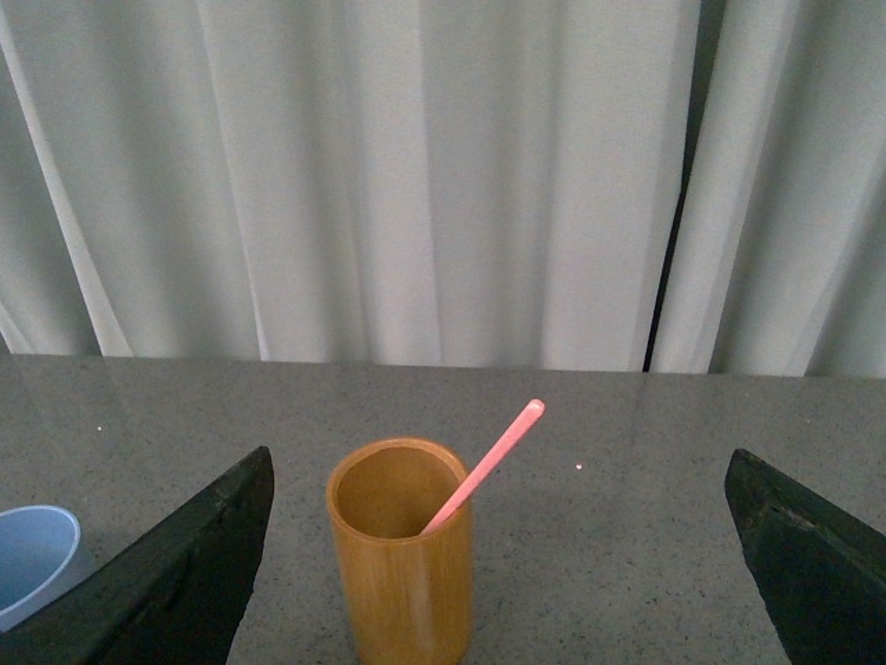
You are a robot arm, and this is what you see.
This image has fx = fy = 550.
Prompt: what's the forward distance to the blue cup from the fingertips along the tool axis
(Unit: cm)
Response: 14.8 cm.

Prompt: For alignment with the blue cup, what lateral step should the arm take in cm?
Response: 25.5 cm left.

